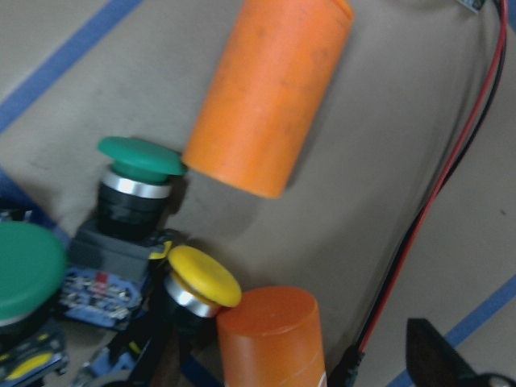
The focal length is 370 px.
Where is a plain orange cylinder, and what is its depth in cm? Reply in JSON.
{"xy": [285, 43], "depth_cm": 13.5}
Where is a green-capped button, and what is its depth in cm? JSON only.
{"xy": [143, 161], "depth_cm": 14.8}
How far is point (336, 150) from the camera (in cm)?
18.7
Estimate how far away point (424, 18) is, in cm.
18.1
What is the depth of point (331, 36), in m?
0.14
